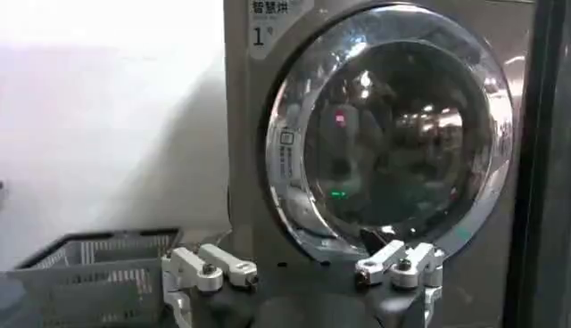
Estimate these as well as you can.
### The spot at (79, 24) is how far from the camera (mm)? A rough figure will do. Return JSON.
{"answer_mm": 1130}

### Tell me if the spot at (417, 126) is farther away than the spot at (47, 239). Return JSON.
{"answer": false}

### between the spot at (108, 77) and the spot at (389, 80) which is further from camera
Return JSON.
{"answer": "spot at (108, 77)"}

